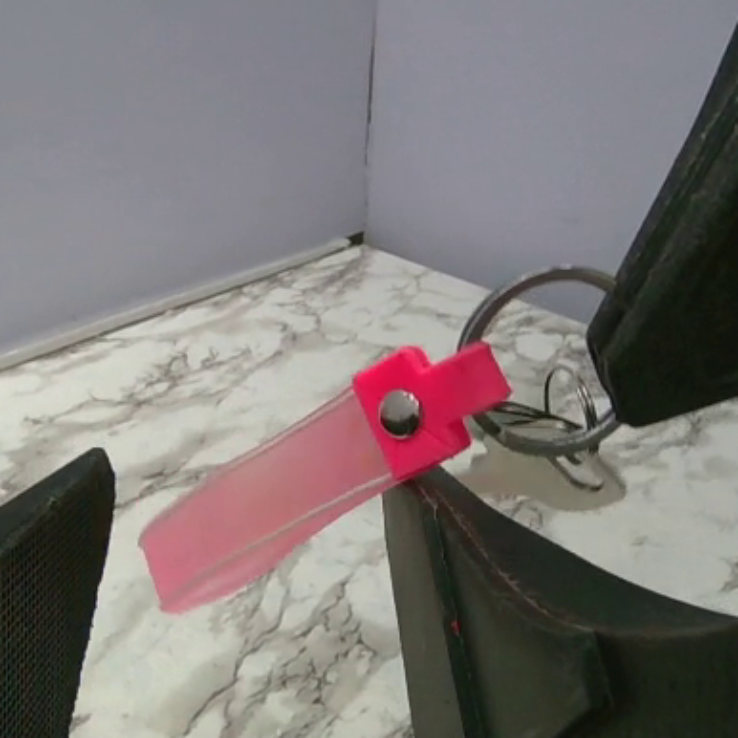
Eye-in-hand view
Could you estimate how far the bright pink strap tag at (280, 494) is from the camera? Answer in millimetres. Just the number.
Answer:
136
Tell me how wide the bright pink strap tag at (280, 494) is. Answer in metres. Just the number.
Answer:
0.017
